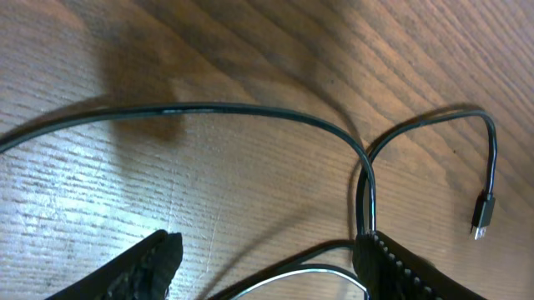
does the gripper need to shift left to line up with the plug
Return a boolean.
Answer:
false
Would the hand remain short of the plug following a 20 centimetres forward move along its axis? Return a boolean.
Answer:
false
